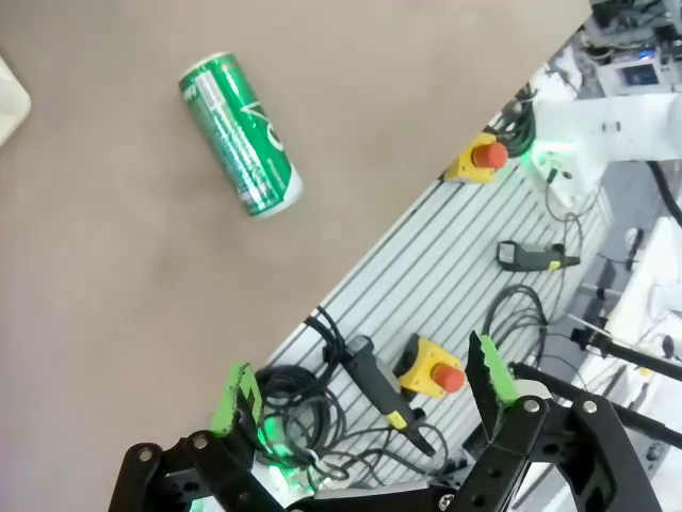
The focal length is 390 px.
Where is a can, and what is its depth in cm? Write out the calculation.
Location: (240, 137)
Endpoints: (213, 150), (269, 120)
Apparent size = √((269 - 213)² + (150 - 120)²) = 64 px
Real size ≈ 4.9 cm
Depth = focal length × real size / apparent size = 390 × 4.9 / 64 = 29.9 cm
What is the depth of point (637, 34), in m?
1.38
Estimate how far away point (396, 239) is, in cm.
56.4
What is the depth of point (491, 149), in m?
0.49
